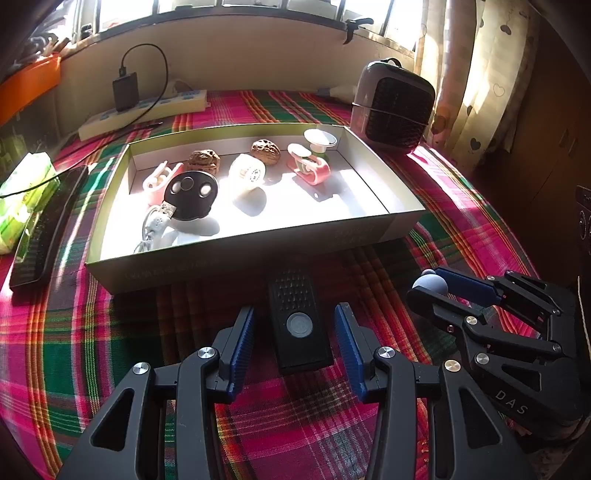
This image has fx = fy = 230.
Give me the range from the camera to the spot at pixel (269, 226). 6.7 inches
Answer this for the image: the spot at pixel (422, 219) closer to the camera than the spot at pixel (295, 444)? nope
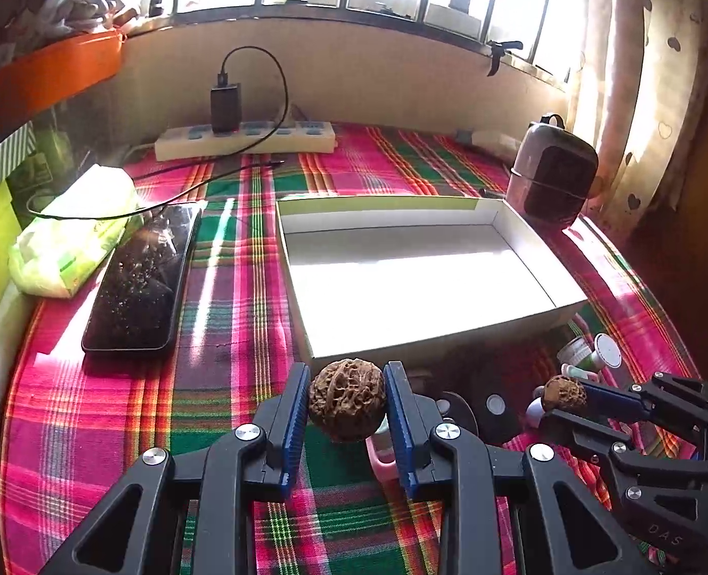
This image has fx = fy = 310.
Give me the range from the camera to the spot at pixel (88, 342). 6.0 inches
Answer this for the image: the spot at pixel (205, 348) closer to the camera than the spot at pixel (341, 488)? nope
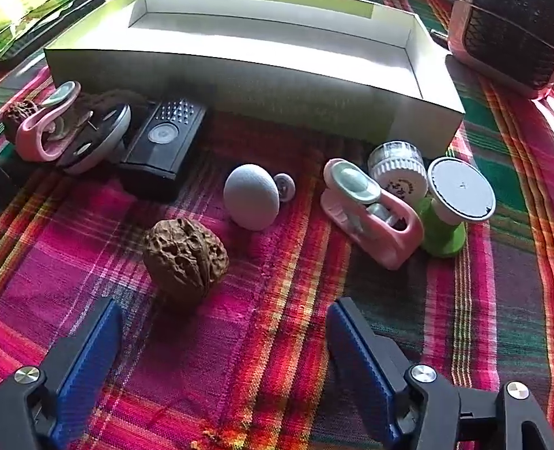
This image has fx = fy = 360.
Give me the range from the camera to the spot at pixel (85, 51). 6.2 inches
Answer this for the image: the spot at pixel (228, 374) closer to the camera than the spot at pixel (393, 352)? nope
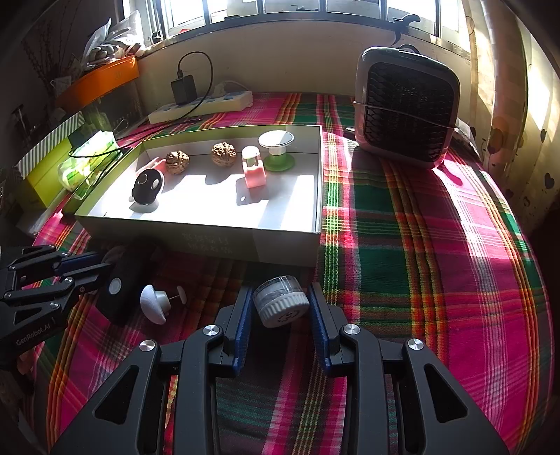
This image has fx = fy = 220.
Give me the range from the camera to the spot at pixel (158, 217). 7.2 inches
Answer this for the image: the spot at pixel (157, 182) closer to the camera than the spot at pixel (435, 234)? nope
